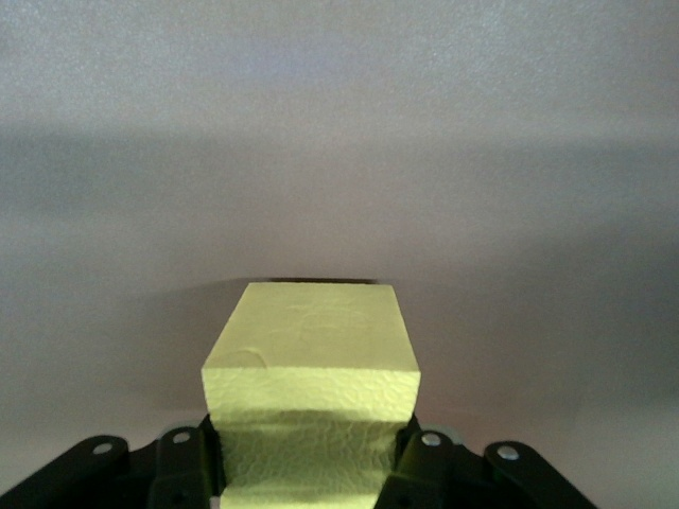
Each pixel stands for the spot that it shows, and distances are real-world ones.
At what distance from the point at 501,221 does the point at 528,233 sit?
0.046 feet

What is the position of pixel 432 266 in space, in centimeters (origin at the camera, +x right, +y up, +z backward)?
(3.9, -0.3, -18.0)

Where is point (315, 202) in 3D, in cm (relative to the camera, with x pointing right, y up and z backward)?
(-1.1, 2.3, -16.8)

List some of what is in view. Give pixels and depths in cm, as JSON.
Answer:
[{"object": "yellow block", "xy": [313, 339], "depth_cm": 12.5}]

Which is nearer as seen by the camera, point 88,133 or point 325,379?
point 325,379

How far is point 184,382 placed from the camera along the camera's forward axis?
0.196 meters

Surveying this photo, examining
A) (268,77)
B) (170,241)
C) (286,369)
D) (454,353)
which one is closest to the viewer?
(286,369)

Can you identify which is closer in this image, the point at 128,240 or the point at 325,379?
the point at 325,379

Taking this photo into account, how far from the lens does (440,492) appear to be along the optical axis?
87 mm

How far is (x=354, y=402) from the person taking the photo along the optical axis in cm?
11.5

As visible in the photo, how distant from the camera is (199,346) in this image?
18.9cm

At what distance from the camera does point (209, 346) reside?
0.190 meters

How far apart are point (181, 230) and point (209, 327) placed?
0.151ft

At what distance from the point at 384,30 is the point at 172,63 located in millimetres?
77

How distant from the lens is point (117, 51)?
14.5 centimetres

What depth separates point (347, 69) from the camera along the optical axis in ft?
0.493

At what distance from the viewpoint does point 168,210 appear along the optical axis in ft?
0.546
